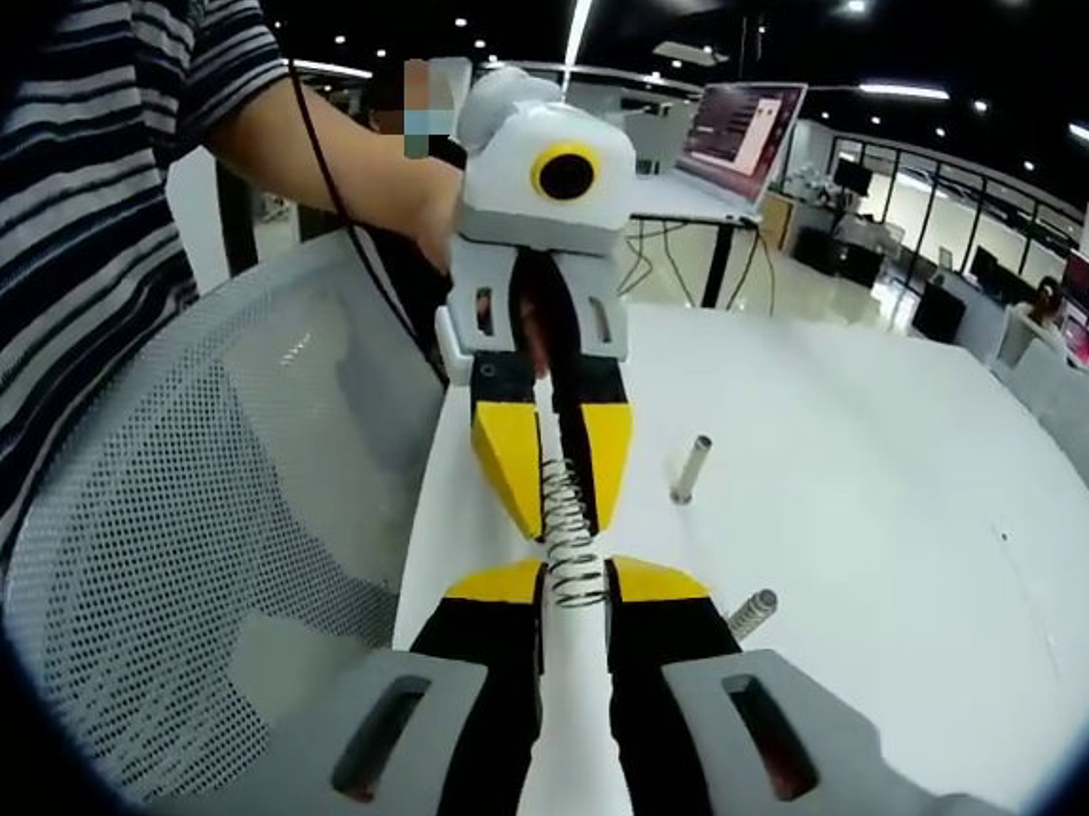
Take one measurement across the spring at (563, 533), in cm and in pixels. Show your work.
Physical size ≈ 1.5 cm
Edge pixels: (544, 537), (589, 529)
Size in the image = sqrt((589 - 544)^2 + (537 - 529)^2) = 46 px
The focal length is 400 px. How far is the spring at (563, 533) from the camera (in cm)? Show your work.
Distance from the camera = focal length * physical size / size in the image = 400 * 1.5 / 46 = 13.0 cm
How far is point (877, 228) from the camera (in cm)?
359.4
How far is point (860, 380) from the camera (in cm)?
46.1
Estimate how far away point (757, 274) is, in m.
3.46
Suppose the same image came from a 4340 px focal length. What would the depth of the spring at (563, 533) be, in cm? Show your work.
Distance from the camera = focal length * physical size / size in the image = 4340 * 1.5 / 46 = 141.5 cm
